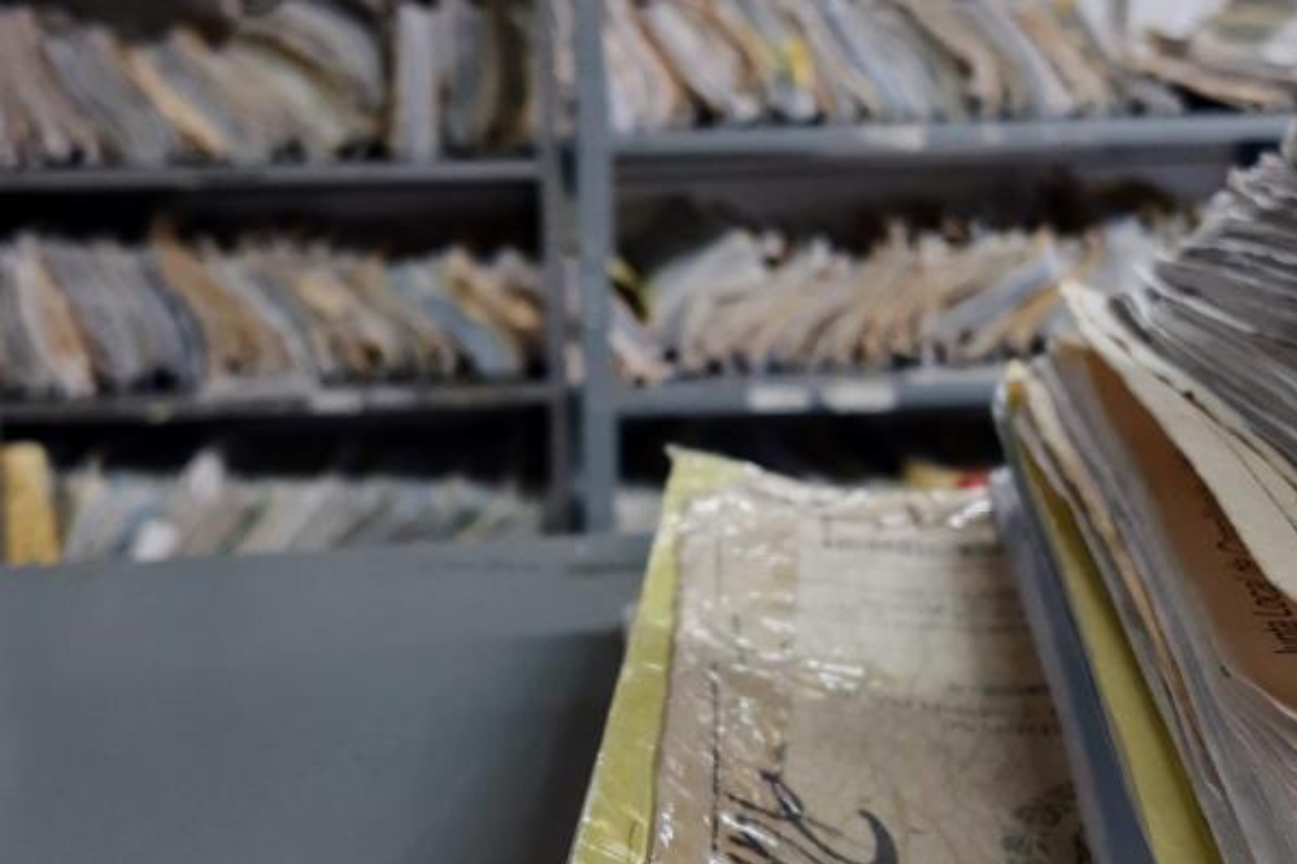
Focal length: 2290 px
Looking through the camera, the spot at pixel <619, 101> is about ten feet away.
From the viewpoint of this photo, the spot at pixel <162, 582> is six feet away.
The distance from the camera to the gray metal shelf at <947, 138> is ten feet.
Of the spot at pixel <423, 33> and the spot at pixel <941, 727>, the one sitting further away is the spot at pixel <423, 33>.
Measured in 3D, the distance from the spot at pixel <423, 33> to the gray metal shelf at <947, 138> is two feet.
